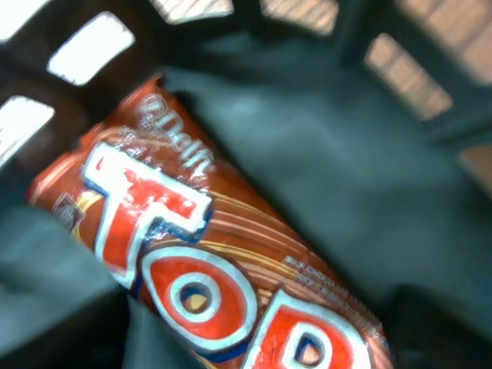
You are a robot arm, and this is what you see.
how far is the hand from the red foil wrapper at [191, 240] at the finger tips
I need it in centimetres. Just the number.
2.7

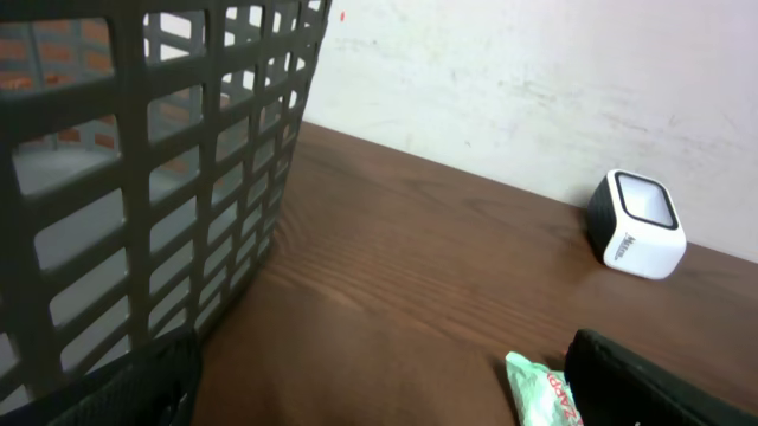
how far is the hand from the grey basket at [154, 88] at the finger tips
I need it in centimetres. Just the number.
9.5

